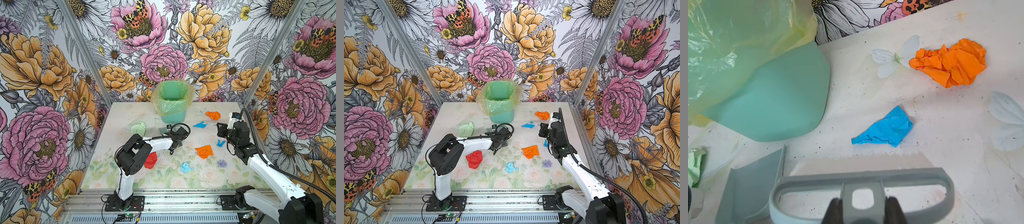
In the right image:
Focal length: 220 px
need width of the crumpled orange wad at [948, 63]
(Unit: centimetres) 9.8 cm
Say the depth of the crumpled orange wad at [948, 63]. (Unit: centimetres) 36.4 cm
